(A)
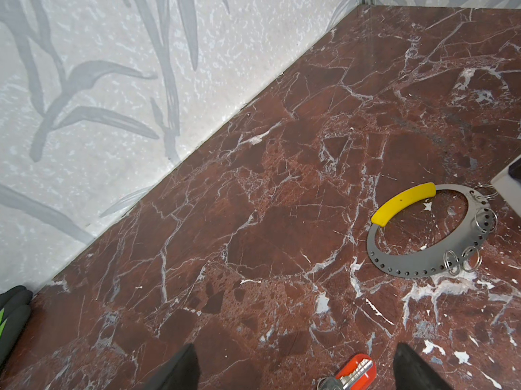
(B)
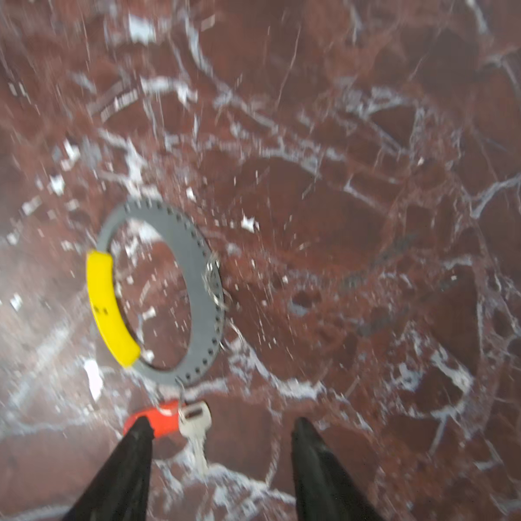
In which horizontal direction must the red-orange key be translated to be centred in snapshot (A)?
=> left
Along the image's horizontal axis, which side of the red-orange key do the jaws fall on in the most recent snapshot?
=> right
